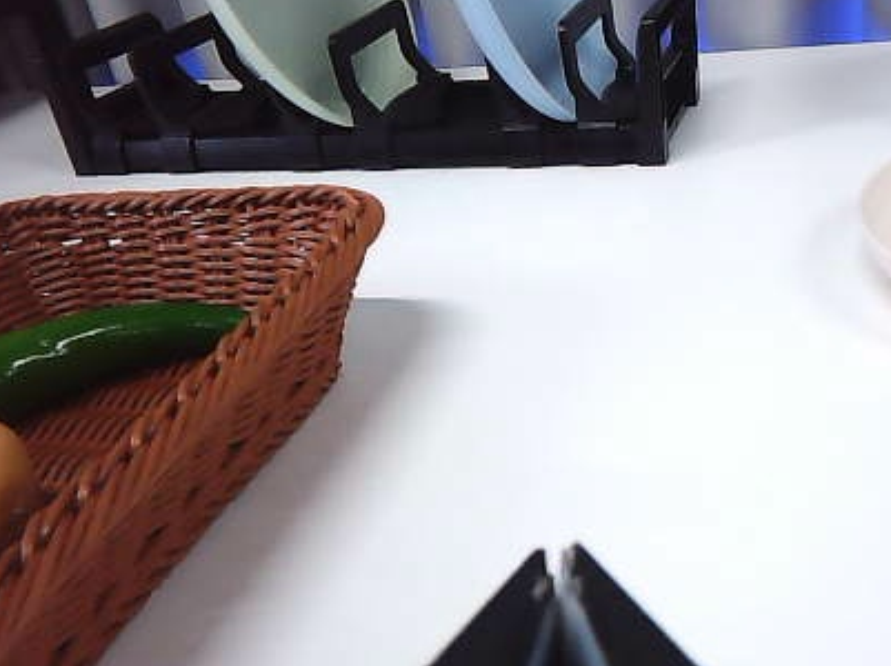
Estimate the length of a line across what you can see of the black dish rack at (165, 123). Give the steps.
Physical size ≈ 41.4 cm
Opposite edges: (54, 114), (697, 66)
Size in the image = sqrt((697 - 54)^2 + (114 - 66)^2) = 645 px
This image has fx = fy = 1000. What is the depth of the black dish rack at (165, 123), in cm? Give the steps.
Distance from the camera = focal length * physical size / size in the image = 1000 * 41.4 / 645 = 64.2 cm
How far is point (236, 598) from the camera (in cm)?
29.7
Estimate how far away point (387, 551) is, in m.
0.307
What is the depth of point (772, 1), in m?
0.739
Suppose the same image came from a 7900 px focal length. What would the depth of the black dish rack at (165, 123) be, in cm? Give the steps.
Distance from the camera = focal length * physical size / size in the image = 7900 * 41.4 / 645 = 507.1 cm
